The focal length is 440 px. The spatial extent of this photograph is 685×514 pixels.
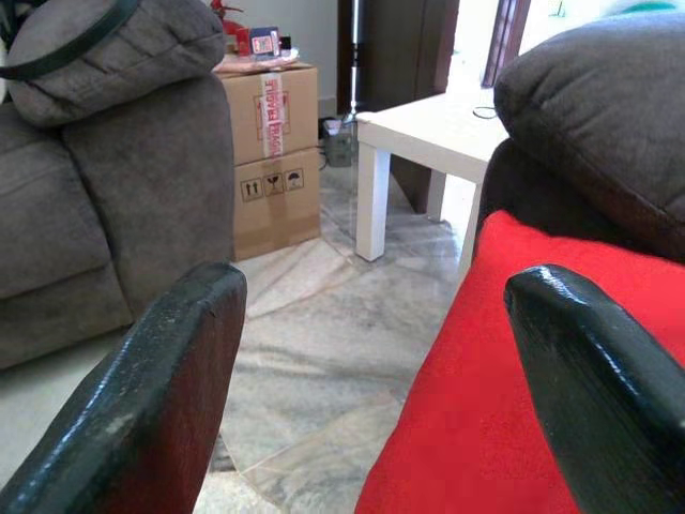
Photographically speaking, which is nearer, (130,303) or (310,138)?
(130,303)

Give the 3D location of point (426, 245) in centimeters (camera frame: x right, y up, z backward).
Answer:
(21.4, 1.9, -113.2)

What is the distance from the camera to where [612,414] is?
63mm

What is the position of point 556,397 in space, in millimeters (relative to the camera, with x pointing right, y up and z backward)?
(38, -26, -78)

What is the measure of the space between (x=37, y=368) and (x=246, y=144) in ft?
1.898

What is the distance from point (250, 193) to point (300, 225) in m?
0.167

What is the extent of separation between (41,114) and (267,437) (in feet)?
1.808

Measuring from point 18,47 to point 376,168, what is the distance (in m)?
0.615

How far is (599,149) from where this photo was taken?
1.047 feet

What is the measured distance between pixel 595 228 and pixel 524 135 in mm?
99

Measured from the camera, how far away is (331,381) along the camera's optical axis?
0.781 meters

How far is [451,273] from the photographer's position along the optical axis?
1042mm

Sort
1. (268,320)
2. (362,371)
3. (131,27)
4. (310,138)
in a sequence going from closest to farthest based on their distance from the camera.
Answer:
(131,27)
(362,371)
(268,320)
(310,138)

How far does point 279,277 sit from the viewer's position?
1015mm

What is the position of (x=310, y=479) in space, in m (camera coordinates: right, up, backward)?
(-0.049, -0.336, -0.643)

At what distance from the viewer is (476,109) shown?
3.063ft

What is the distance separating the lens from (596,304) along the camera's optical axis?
7.5cm

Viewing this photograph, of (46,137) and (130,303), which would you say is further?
(130,303)

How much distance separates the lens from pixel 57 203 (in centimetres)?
58.6

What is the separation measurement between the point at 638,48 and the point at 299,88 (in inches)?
28.68

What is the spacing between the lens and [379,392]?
767 mm

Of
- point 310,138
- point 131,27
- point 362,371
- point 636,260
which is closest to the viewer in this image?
point 636,260

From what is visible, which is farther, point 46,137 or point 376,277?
point 376,277
